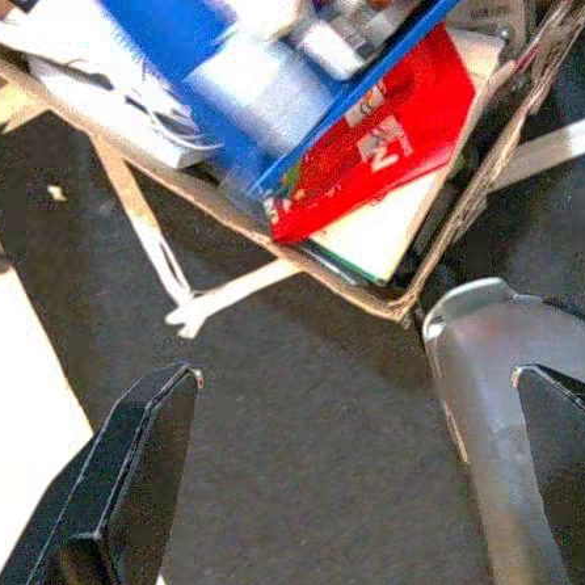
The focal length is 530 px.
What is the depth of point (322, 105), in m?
0.322
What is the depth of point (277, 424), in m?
0.654
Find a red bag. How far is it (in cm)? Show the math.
Position in the image: (396, 137)
Edge pixels: (288, 242), (466, 71)
Apparent span = sqrt((466 - 288)**2 + (242 - 71)**2) = 247 px
Real span ~ 19.5 cm
Distance = focal length * real span / apparent span = 530 * 19.5 / 247 = 41.8 cm
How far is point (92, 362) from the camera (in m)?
0.686
